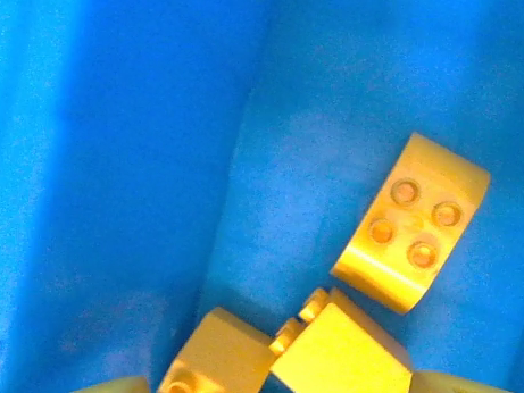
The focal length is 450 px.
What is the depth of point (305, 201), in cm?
17.8
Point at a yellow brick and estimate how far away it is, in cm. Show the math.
Position in the image: (431, 193)
Edges: (370, 295), (454, 155)
Size in pixels = √((454 − 370)² + (295 − 155)²) = 163 px
True size ≈ 5.8 cm
Depth = focal length × true size ÷ size in pixels = 450 × 5.8 ÷ 163 = 16.0 cm
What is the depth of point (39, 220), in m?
0.079
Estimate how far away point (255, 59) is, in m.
0.171
